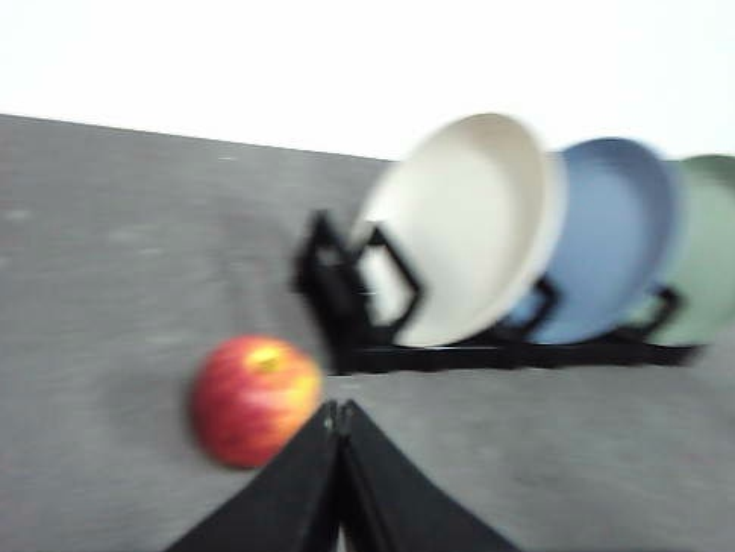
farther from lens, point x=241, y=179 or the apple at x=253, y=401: point x=241, y=179
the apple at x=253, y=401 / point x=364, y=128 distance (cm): 57
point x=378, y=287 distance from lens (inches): 24
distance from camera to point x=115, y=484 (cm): 38
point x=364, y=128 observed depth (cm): 89
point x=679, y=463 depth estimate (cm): 57
